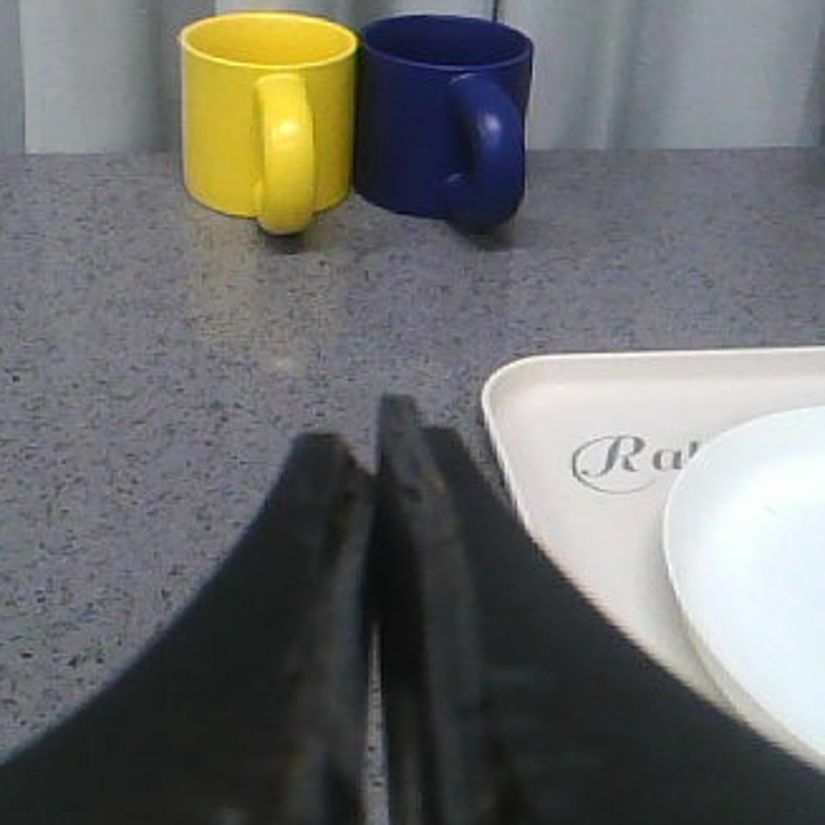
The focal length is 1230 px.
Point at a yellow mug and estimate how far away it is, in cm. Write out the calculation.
Pixel: (271, 74)
Endpoints: (182, 123), (351, 123)
Size in pixels = 351 - 182 = 169 px
Physical size ≈ 8.4 cm
Distance = focal length * physical size / size in pixels = 1230 * 8.4 / 169 = 61.1 cm
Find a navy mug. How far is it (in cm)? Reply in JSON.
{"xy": [445, 79], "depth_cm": 58.0}
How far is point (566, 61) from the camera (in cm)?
69.0
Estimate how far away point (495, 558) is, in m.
0.092
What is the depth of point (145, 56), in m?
0.675
